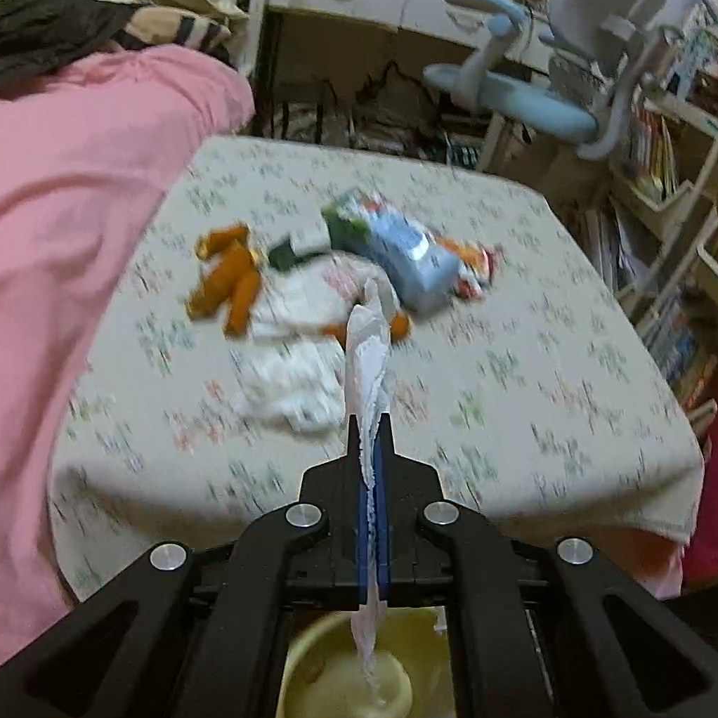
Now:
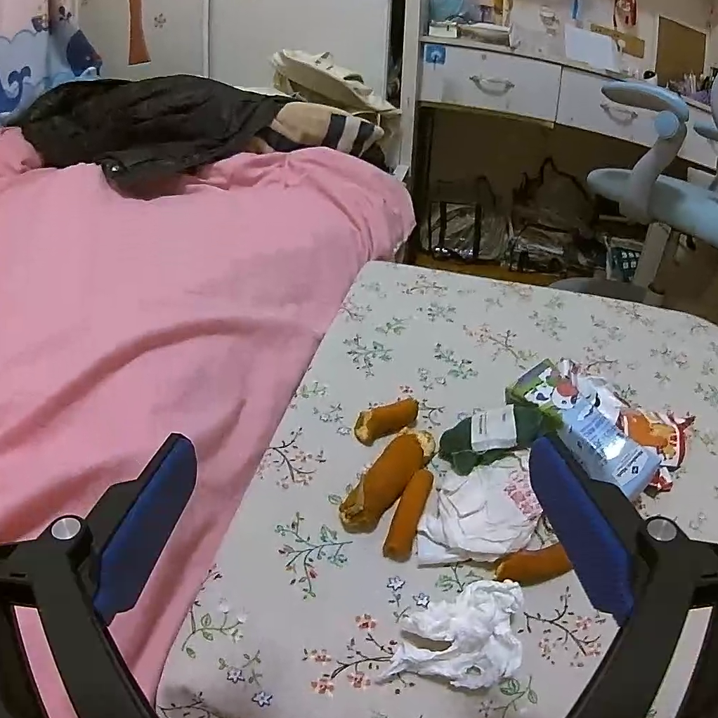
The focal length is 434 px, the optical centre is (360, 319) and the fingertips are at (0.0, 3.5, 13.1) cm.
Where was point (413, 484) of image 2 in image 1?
[244, 280]
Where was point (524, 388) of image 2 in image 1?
[335, 206]
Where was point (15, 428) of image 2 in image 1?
out of view
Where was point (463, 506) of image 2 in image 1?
[287, 293]
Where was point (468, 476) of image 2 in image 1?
[290, 273]
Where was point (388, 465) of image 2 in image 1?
[223, 271]
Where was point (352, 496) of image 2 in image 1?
[195, 295]
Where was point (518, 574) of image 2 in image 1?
[338, 338]
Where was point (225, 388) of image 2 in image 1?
[86, 227]
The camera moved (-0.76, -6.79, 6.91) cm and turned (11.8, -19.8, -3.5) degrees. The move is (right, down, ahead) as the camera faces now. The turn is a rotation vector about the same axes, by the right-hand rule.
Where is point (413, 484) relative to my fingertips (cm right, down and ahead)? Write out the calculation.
Same point in image 1: (244, 280)
Lens distortion: too large to triangulate
Depth ≈ 26.0 cm
Right of the camera ≈ 3.4 cm
Down from the camera ≈ 10.5 cm
From the fingertips = (right, down, depth) - fingertips = (3.4, 10.5, 26.0) - (0.0, 3.5, 13.1) = (3.4, 7.0, 12.9) cm
Would the fingertips close on that exact spot? no
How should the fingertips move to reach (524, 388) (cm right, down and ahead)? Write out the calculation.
Same point in image 1: (335, 206)
Lens distortion: too large to triangulate
Depth ≈ 29.6 cm
Right of the camera ≈ 11.9 cm
Down from the camera ≈ 5.1 cm
From the fingertips = (right, down, depth) - fingertips = (11.9, 5.1, 29.6) - (0.0, 3.5, 13.1) = (11.9, 1.6, 16.5) cm
Would the fingertips close on that exact spot? no
